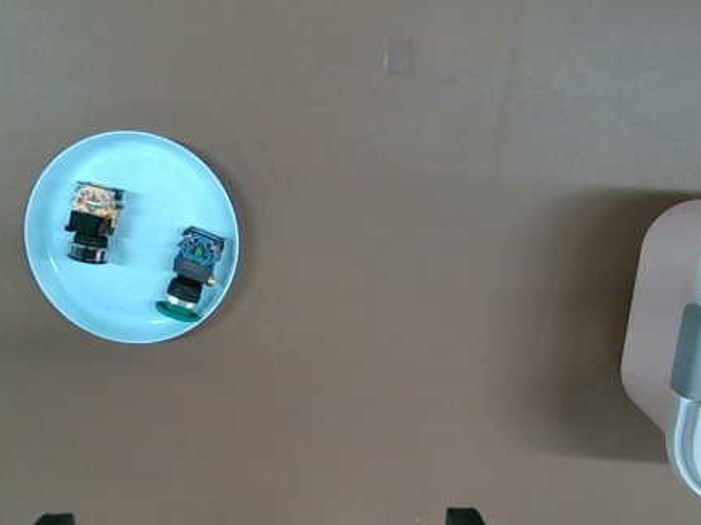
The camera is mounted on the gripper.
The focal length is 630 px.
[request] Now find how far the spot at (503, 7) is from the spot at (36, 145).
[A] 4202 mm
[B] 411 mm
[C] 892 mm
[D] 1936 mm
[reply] [B]
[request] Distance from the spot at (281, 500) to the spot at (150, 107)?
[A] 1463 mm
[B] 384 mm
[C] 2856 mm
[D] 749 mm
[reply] [B]
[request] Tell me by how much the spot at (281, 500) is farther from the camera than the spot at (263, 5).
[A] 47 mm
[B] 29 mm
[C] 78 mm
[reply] [C]
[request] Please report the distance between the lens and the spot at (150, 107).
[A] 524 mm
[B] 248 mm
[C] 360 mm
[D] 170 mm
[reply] [A]
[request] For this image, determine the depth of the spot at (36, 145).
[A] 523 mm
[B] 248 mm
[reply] [A]
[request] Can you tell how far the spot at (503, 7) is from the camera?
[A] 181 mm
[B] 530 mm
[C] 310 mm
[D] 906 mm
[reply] [B]
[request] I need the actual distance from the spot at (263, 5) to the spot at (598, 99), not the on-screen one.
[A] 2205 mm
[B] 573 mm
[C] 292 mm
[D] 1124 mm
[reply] [C]
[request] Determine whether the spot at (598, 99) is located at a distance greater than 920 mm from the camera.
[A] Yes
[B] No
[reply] [B]
